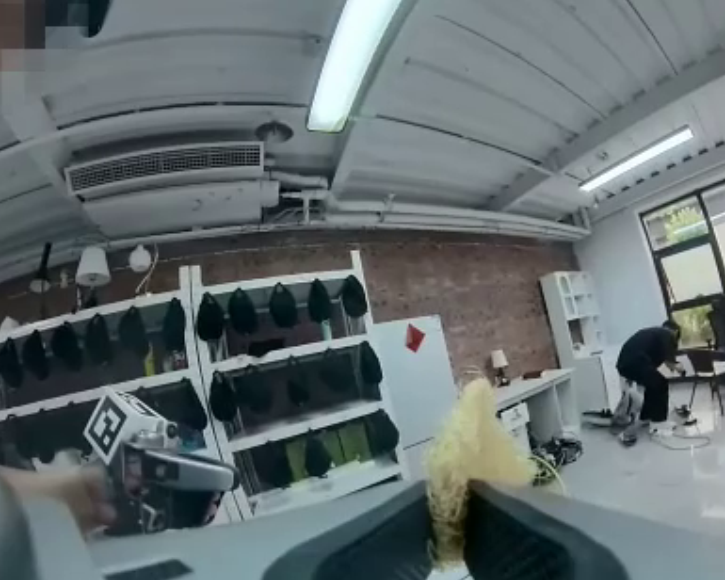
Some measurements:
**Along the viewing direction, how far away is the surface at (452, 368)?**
2.58 m

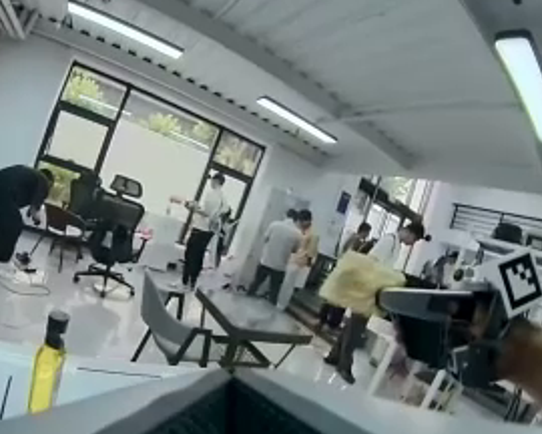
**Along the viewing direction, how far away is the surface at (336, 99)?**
3.52 m

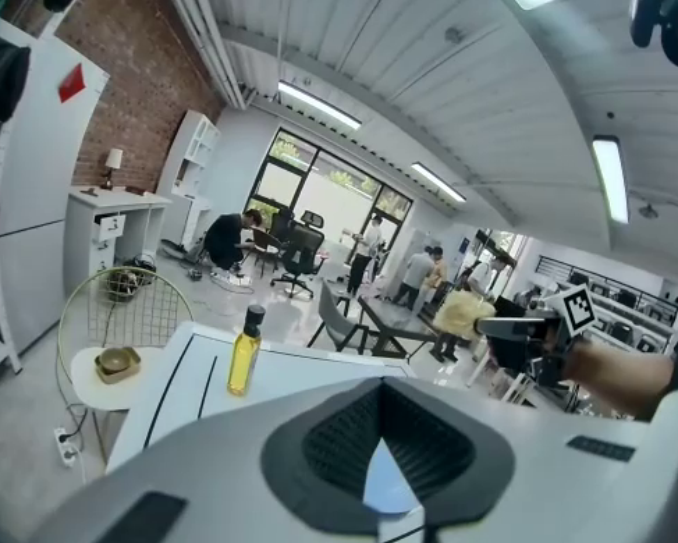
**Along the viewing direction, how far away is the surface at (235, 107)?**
3.30 m

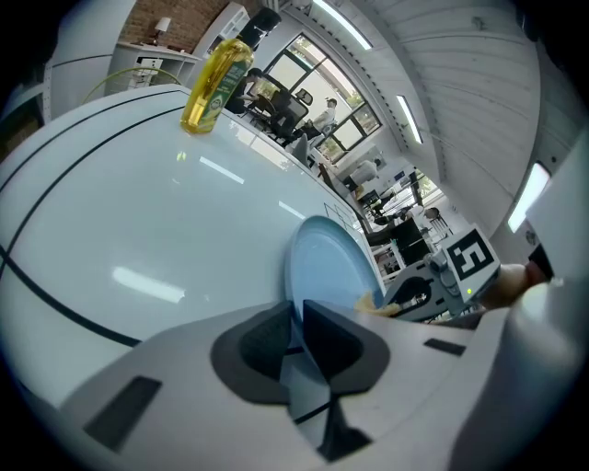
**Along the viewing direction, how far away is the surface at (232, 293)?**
0.11 m

